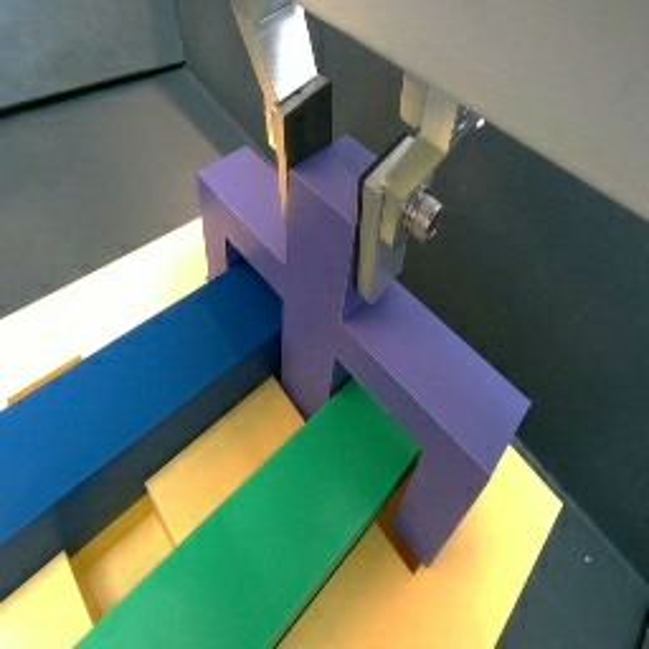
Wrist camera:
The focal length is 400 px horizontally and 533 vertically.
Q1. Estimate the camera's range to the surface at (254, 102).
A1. Maybe 377 millimeters.

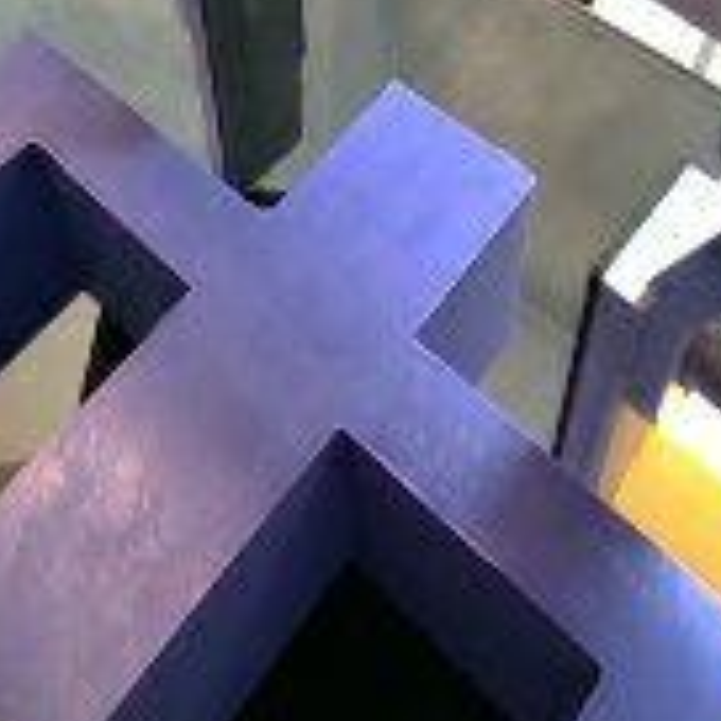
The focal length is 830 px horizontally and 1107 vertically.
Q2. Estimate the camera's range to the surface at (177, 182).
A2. Maybe 142 millimeters.

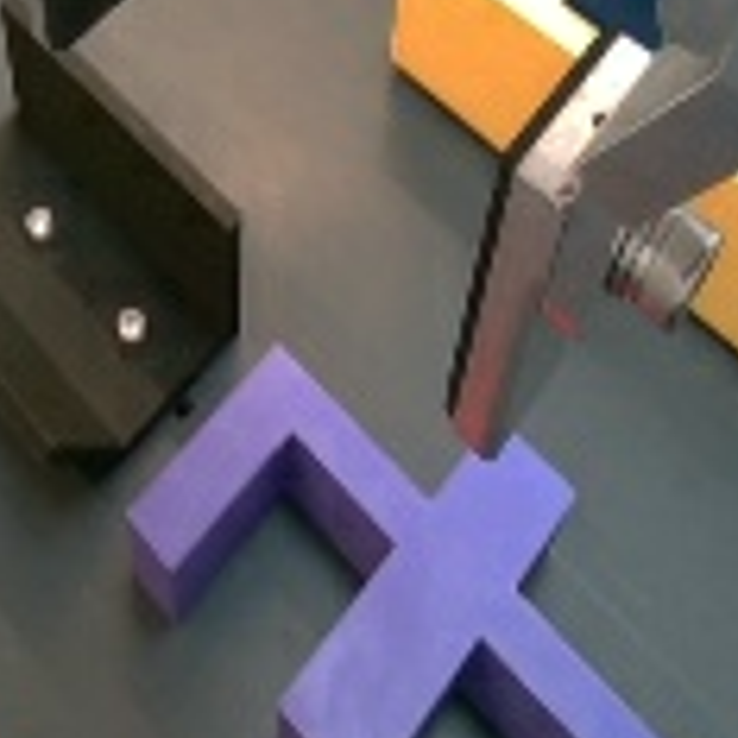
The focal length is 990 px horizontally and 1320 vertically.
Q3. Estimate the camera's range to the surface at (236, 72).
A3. Maybe 413 millimeters.

